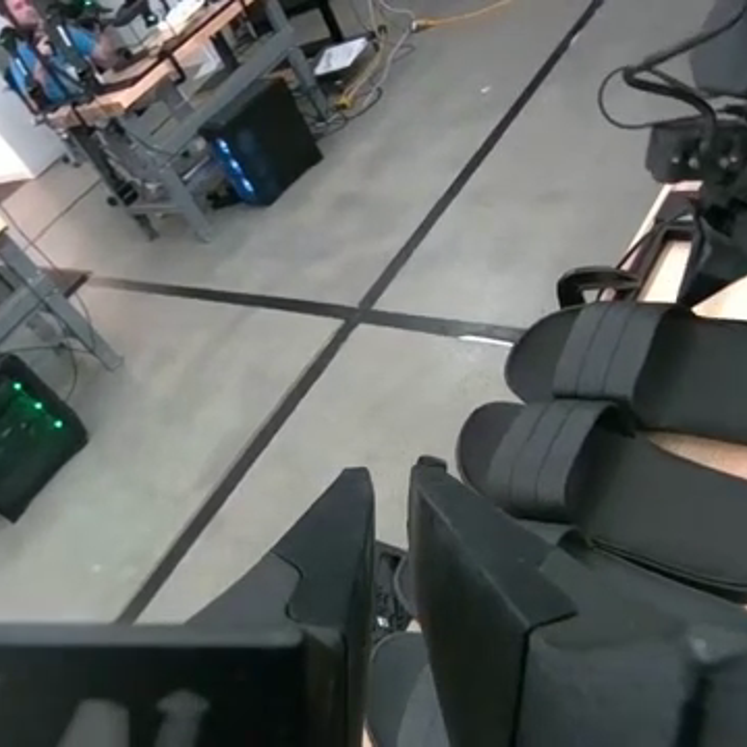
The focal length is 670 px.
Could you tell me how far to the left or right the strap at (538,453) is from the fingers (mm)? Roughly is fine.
139 right
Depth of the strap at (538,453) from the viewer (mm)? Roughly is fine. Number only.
490
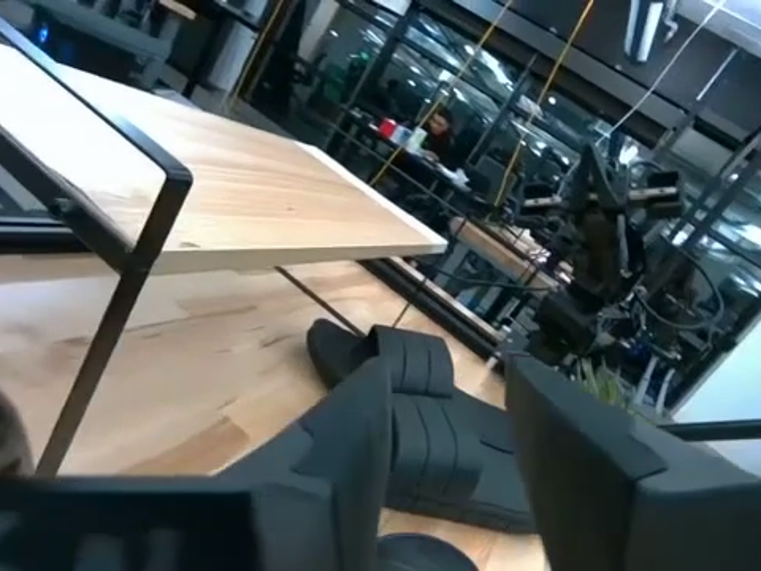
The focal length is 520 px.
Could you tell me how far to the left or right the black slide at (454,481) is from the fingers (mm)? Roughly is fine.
25 right
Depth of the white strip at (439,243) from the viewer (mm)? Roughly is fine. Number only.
532
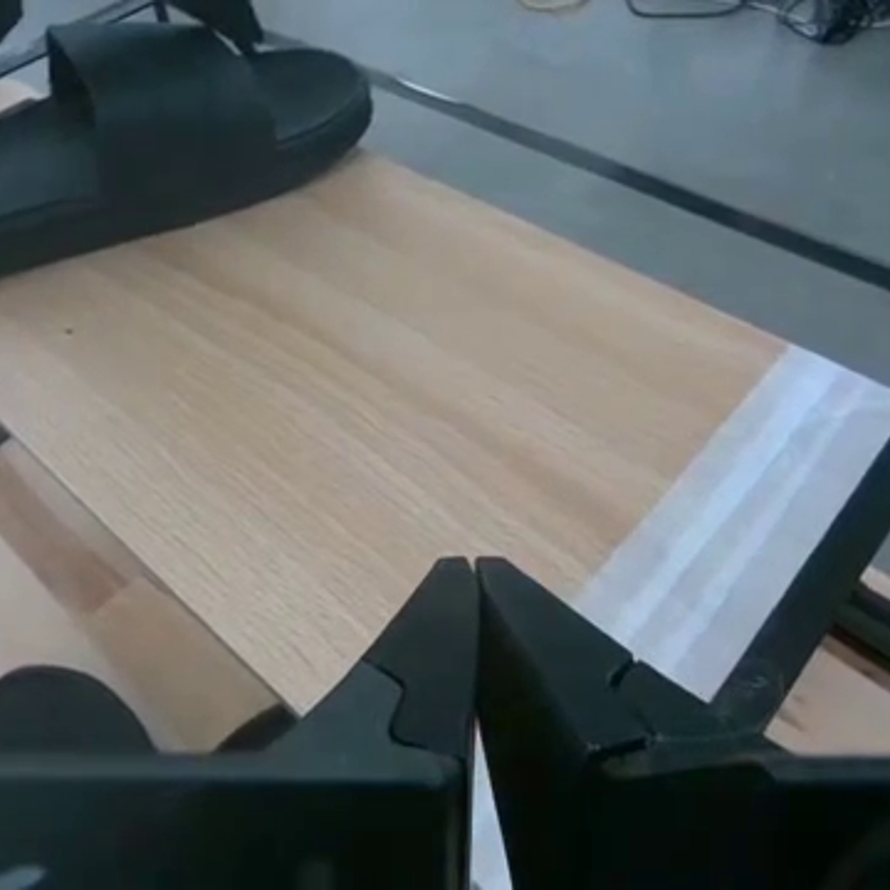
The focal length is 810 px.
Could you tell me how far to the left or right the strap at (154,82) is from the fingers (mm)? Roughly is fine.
105 left
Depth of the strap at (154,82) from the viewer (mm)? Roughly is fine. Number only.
310
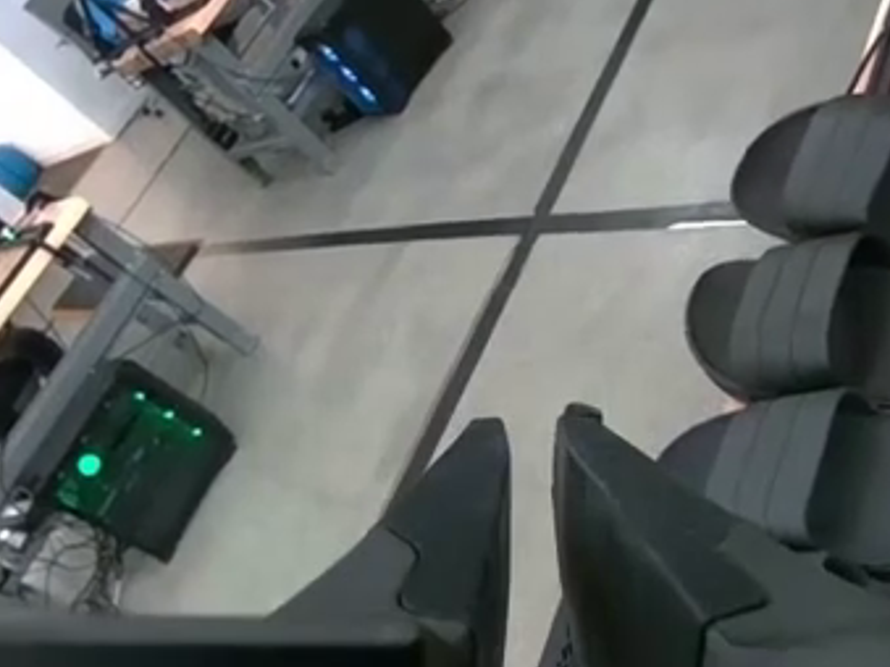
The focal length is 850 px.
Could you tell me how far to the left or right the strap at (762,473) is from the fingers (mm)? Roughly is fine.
148 right
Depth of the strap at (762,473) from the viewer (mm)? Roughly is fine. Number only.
444
